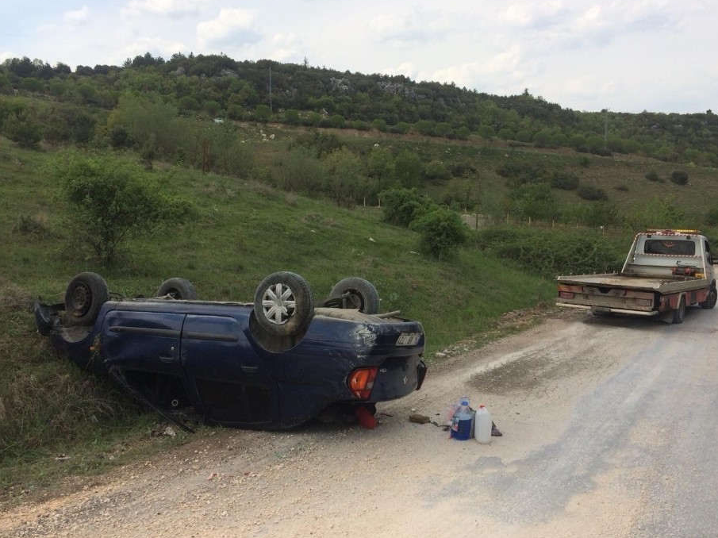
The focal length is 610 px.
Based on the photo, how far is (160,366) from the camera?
581 centimetres

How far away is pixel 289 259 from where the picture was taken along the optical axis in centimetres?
1513

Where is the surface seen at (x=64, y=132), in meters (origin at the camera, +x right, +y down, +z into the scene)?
(-14.59, -6.75, 30.05)

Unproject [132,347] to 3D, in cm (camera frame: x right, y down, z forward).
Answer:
(-221, 77, 593)

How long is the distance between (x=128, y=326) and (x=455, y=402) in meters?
3.71

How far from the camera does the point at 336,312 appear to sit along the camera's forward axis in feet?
19.3

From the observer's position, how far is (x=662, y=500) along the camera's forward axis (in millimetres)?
4518

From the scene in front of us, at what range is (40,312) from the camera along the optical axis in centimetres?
678

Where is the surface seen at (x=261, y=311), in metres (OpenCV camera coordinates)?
(-0.87, 0.38, 5.40)

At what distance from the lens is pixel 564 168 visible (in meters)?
75.0

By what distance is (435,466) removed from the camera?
16.6 feet

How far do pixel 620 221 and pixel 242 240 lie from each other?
30.4m

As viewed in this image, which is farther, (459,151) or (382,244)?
(459,151)

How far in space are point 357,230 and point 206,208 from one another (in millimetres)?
5446

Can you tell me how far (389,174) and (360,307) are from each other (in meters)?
38.3

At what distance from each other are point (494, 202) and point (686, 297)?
24.5m

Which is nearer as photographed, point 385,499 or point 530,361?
point 385,499

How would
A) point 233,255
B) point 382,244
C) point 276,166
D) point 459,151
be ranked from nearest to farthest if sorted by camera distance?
point 233,255 → point 382,244 → point 276,166 → point 459,151

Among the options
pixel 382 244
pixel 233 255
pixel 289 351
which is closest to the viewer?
pixel 289 351

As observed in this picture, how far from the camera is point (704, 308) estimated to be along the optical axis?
53.9ft

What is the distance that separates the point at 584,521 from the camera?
13.6 feet

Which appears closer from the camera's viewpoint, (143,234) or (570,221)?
(143,234)

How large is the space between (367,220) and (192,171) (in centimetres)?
788
